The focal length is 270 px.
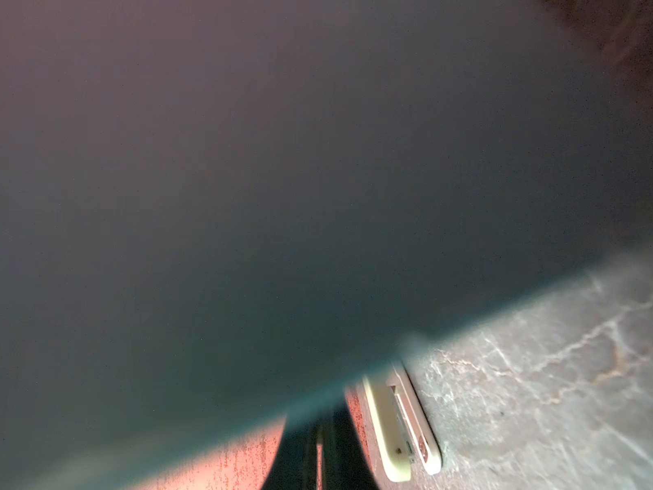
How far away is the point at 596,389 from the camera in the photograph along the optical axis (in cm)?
9.0

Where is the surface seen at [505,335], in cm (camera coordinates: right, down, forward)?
(8.0, 3.8, 12.6)

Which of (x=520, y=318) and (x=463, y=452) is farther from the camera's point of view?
(x=463, y=452)

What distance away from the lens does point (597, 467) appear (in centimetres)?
9.4

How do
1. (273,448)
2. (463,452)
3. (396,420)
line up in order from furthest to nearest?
(273,448)
(396,420)
(463,452)

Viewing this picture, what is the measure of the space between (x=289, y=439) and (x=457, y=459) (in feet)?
0.601

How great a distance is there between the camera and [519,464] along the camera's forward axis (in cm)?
13.2

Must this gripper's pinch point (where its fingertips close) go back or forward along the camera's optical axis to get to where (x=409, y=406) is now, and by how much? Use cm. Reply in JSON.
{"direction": "forward", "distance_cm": 14.7}

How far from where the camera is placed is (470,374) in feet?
0.523

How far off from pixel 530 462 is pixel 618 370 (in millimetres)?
68

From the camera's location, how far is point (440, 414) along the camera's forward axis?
0.682 ft

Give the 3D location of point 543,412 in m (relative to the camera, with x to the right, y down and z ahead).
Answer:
(0.085, 0.062, 0.113)

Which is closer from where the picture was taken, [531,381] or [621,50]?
[621,50]

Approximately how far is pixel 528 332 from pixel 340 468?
3.70 inches

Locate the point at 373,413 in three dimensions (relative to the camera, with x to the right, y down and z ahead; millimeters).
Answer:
(41, 136, 243)

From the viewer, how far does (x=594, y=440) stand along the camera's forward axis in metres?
0.094

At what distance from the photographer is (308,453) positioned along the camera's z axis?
2.55 inches

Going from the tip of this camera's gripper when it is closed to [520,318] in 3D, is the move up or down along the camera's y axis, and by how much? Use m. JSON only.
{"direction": "up", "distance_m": 0.021}

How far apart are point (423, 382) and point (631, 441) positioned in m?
0.157

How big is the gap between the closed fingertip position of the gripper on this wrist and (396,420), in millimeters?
174

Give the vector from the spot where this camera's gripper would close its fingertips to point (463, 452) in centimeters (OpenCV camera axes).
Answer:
(9.1, 7.6, 8.7)

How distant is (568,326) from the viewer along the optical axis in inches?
3.76

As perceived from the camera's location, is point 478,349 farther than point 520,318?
Yes

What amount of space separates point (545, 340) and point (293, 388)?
97 mm

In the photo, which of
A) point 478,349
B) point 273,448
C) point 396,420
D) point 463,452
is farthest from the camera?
point 273,448

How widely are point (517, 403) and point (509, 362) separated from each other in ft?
0.055

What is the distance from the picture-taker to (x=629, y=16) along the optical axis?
68 millimetres
